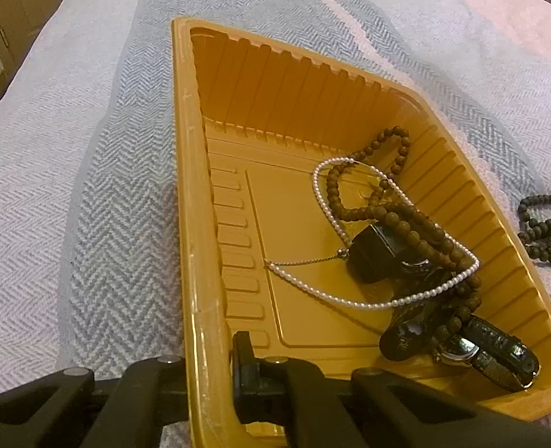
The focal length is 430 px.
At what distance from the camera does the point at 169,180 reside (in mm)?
308

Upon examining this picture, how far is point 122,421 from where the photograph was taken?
0.068 metres

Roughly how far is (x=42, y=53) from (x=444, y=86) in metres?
0.603

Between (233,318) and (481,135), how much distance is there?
29.1 centimetres

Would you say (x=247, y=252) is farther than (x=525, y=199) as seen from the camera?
No

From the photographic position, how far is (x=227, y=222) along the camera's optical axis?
0.224 m

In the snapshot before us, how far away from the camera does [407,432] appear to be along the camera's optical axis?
0.212 ft

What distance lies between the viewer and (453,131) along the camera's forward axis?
1.157 feet

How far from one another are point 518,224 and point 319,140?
0.556ft

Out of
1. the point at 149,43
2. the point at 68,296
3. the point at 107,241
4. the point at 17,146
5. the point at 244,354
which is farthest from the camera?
the point at 149,43

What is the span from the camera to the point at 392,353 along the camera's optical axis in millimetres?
197

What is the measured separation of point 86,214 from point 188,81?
5.91 inches

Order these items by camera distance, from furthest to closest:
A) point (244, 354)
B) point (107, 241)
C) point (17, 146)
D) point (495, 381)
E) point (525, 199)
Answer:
point (17, 146) → point (525, 199) → point (107, 241) → point (495, 381) → point (244, 354)

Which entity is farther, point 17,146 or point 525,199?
point 17,146

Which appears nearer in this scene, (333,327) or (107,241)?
(333,327)

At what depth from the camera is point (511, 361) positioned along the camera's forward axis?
0.181 meters

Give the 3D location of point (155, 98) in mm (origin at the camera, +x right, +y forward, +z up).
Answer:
(-122, 414, 131)

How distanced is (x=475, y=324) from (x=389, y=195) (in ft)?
0.407

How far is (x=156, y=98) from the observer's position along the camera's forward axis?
0.414 m

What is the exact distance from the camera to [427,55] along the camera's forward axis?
47.6cm

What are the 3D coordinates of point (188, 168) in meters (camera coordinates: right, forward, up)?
(-0.031, 0.148, 0.020)

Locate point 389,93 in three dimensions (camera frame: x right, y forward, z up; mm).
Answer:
(90, 311, 101)

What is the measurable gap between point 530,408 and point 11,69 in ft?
8.411
